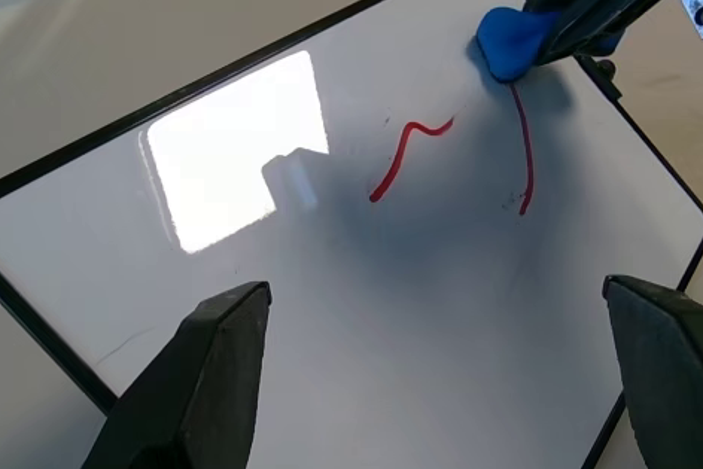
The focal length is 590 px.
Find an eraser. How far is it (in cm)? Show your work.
Pixel: (511, 40)
Edges: (493, 75), (523, 10)
Apparent size = sqrt((523 - 493)^2 + (75 - 10)^2) = 72 px
True size: about 3.7 cm
Depth = focal length * true size / apparent size = 590 * 3.7 / 72 = 30.3 cm
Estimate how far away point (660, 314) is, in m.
0.100
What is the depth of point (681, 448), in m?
0.090
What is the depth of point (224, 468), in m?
0.091
